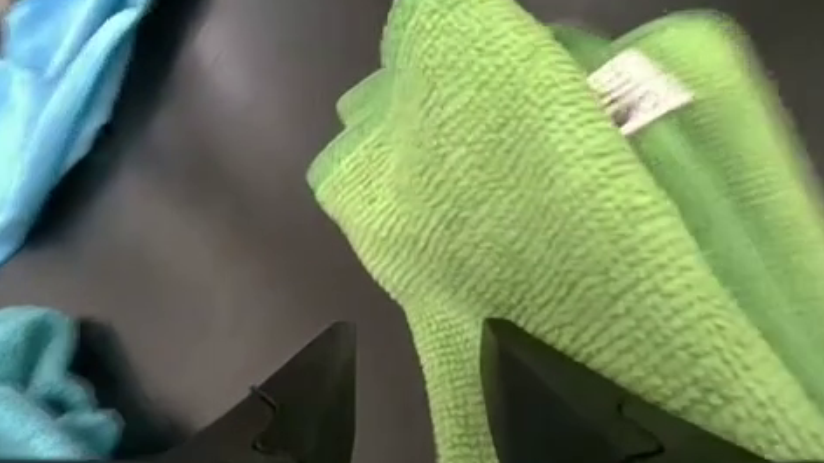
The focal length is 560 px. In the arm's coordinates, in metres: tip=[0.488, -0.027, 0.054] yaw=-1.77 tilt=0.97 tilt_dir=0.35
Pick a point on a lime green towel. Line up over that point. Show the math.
Lime green towel: at (451, 437)
Going straight down, the gripper lands at: (440, 353)
Error right in the image ≈ -0.002 m
Error up in the image ≈ -0.016 m
Image right, in the arm's axes = (cos(yaw), sin(yaw)) = (cos(-1.77), sin(-1.77)) = (-0.198, -0.980)
Image up, in the arm's axes = (-sin(yaw), cos(yaw)) = (0.980, -0.198)
Move = error right × image right + error up × image up = -0.002 × (-0.198, -0.980) + (-0.016) × (0.980, -0.198) = (-0.015, 0.005) m
Target = tip + move = (0.488, -0.027) + (-0.015, 0.005) = (0.473, -0.022) m
Distance to move = √((-0.015)² + 0.005²) = 0.016 m
Lined up already (within 0.02 m)? 0.016 < 0.02, so yes
